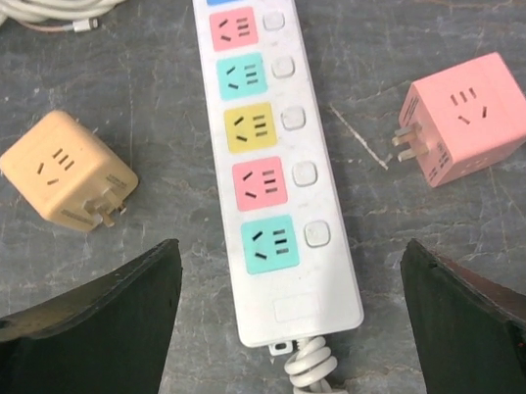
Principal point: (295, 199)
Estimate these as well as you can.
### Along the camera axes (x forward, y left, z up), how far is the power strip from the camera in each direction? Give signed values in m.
(0.291, 0.016, 0.034)

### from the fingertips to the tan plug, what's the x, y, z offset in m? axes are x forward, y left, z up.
(0.119, 0.143, 0.035)

